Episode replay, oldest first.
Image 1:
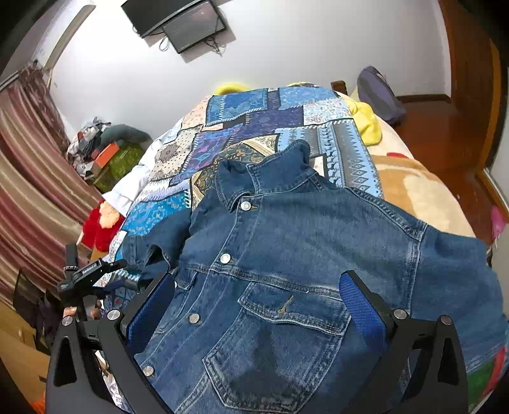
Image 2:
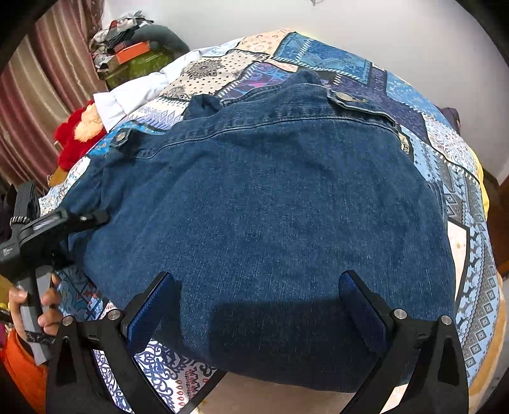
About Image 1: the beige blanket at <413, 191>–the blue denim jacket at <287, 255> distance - 20.6 centimetres
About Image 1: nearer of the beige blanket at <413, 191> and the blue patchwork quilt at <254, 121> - the beige blanket
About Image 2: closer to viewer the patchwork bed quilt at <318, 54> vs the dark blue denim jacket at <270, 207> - the dark blue denim jacket
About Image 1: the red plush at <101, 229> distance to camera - 58.9 centimetres
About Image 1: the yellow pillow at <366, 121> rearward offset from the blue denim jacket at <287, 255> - 12.1 centimetres
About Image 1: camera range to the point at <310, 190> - 29.1 centimetres
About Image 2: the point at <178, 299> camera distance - 12.1 centimetres
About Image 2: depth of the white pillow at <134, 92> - 40.3 centimetres
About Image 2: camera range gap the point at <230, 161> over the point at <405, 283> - 7.7 centimetres
